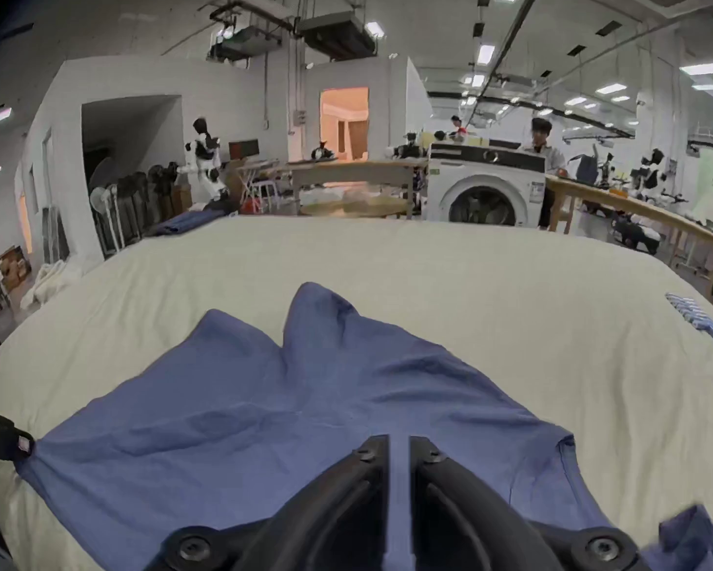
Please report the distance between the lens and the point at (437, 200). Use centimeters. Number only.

133.0

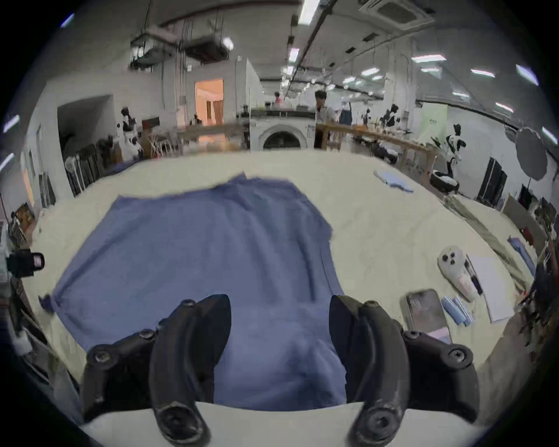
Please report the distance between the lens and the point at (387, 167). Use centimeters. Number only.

82.8

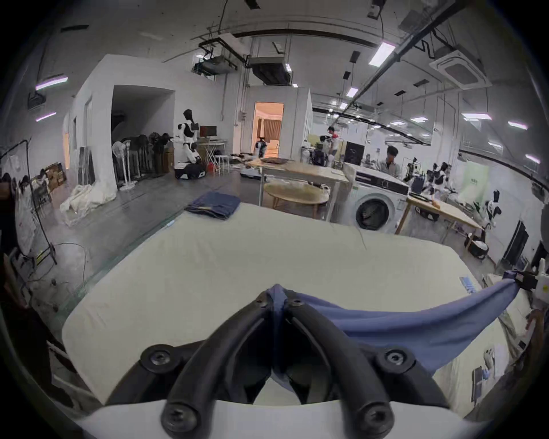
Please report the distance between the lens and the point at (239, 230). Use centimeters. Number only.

75.2

